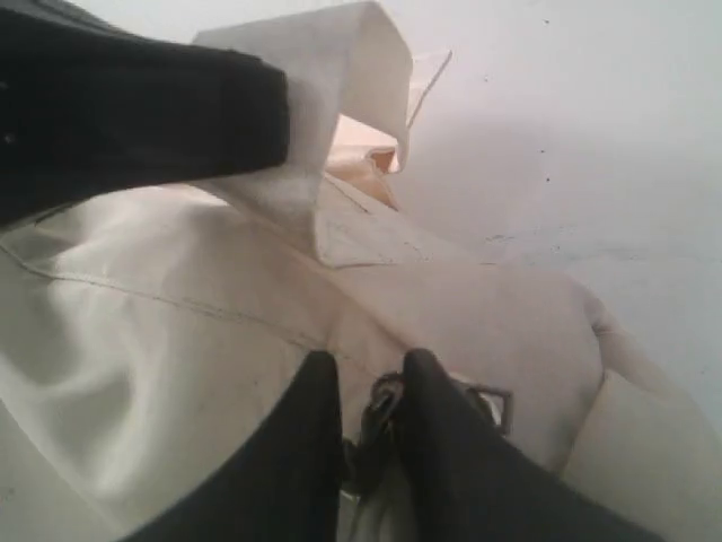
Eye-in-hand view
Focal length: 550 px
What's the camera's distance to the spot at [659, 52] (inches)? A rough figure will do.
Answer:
15 in
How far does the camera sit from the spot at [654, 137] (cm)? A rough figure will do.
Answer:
36 cm
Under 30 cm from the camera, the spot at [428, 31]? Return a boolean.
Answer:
false
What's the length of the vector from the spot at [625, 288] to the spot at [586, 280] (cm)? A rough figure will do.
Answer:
2 cm
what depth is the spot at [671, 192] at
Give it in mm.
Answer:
340 mm
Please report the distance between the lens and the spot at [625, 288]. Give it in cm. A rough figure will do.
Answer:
32 cm
